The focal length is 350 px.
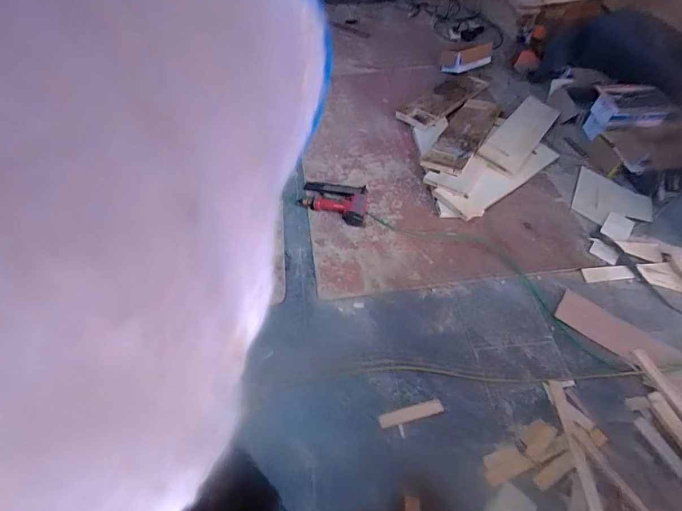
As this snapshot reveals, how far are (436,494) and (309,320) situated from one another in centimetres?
67.4

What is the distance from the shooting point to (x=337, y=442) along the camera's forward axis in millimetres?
1108

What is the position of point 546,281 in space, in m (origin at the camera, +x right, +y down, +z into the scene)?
(0.825, 0.104, 1.419)

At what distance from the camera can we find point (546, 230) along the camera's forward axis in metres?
1.54

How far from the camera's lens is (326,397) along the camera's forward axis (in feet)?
3.82

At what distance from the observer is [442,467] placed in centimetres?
105.9

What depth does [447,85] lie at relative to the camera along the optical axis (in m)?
2.29

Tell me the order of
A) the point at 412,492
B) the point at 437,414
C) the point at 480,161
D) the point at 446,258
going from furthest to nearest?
the point at 480,161
the point at 446,258
the point at 437,414
the point at 412,492

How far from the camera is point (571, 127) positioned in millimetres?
1853

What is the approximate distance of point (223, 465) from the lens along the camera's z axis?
107.4 centimetres

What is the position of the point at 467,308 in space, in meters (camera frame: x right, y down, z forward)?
(0.483, 0.203, 1.342)

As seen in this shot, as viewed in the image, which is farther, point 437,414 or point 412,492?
point 437,414

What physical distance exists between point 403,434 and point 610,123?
1771mm

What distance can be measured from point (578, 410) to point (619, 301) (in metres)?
0.51

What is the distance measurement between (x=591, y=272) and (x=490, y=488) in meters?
0.93

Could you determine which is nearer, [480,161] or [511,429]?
[511,429]

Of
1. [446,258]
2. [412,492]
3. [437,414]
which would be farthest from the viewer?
[446,258]

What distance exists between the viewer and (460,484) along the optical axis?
1.03m

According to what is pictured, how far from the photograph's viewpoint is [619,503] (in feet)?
3.17

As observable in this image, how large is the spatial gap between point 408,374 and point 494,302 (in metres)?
0.46

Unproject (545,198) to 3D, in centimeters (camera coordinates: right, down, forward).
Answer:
(95.3, -26.6, 164.0)

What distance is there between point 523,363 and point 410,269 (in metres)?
0.52

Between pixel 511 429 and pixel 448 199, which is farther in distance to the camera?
pixel 448 199
